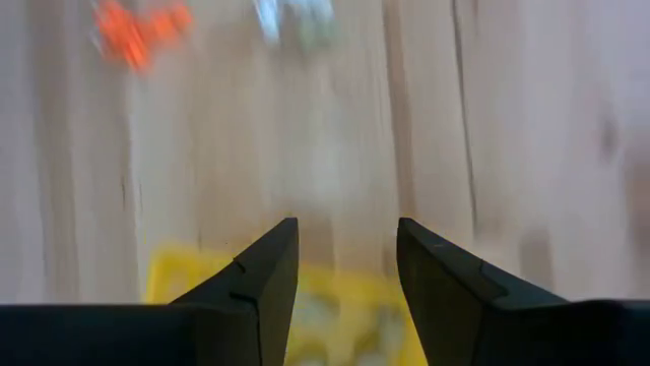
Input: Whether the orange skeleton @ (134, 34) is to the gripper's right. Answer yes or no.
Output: No
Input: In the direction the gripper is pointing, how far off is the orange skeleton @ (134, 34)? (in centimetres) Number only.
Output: 14.1
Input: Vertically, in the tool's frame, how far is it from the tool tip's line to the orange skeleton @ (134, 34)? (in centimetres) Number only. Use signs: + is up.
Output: +7.0
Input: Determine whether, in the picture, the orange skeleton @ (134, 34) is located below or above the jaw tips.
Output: Above
